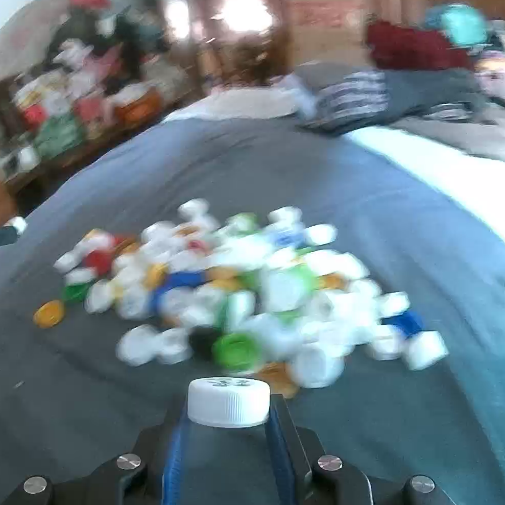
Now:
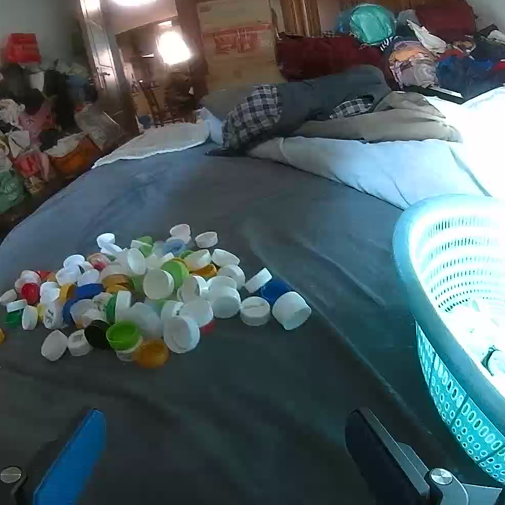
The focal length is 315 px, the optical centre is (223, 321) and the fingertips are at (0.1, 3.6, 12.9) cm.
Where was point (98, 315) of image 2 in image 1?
[206, 318]
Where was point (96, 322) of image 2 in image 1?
[206, 328]
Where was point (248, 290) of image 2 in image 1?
[379, 314]
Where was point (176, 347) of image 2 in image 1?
[308, 380]
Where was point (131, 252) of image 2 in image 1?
[234, 234]
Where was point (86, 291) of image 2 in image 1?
[183, 278]
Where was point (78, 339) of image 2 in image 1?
[171, 343]
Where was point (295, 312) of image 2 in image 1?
[435, 356]
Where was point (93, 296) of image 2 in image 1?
[194, 287]
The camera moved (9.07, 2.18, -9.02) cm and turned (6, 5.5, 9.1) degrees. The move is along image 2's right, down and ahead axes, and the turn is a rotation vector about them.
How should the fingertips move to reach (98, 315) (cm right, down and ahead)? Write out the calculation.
Match in image 1: (206, 318)
Lens distortion: too large to triangulate
Depth by eye ~ 29.6 cm
Right of the camera ~ -12.5 cm
Down from the camera ~ -0.6 cm
Offset = (right, down, depth) - fingertips = (-12.5, -0.6, 29.6) - (0.1, 3.6, 12.9) = (-12.6, -4.2, 16.7) cm
Would closing now pinch that exact spot? no
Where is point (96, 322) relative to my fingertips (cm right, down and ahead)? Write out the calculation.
Match in image 1: (206, 328)
Lens distortion: too large to triangulate
Depth by eye ~ 28.7 cm
Right of the camera ~ -12.2 cm
Down from the camera ~ 0.1 cm
Offset = (right, down, depth) - fingertips = (-12.2, 0.1, 28.7) - (0.1, 3.6, 12.9) = (-12.3, -3.5, 15.8) cm
Would closing now pinch that exact spot? no
